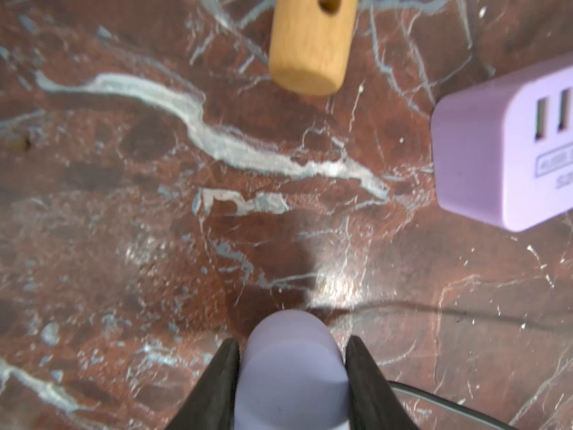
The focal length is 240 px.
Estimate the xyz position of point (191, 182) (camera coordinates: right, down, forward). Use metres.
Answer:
(-0.035, -0.011, 0.089)

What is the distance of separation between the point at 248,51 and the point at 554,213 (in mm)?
125

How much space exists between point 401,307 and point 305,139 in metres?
0.10

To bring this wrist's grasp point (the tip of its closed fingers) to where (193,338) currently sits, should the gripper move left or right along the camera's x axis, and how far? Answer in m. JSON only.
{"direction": "left", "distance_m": 0.043}

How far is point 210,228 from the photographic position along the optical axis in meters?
0.10

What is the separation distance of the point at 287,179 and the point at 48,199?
0.08 m

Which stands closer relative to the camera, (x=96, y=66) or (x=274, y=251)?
(x=96, y=66)

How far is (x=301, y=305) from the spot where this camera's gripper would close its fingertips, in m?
0.02

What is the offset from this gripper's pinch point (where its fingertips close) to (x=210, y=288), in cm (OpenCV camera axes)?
(-3.4, -2.1, 0.7)

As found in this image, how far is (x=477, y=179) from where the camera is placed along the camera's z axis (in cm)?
8.7

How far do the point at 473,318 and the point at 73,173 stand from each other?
205 mm

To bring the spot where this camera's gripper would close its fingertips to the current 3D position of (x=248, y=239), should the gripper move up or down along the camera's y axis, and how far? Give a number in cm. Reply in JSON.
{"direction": "up", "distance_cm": 4.0}

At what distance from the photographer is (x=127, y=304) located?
0.319ft

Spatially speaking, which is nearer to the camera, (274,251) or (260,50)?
(260,50)

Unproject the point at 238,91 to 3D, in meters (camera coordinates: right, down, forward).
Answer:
(-0.016, -0.040, 0.084)

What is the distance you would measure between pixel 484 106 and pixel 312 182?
2.47 inches

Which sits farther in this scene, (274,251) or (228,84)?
(274,251)

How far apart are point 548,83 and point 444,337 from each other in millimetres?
126

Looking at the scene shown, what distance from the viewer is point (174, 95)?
0.265 ft

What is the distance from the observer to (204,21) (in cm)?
7.7

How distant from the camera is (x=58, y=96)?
0.07 m

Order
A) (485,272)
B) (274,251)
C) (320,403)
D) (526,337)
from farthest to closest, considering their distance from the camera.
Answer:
(526,337) > (485,272) > (274,251) > (320,403)

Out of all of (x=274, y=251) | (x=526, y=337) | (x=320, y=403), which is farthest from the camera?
(x=526, y=337)

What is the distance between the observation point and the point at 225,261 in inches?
3.95

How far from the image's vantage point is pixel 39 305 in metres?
0.09

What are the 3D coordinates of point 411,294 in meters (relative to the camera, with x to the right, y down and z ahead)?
(0.066, 0.039, 0.126)

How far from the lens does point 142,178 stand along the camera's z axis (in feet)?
0.28
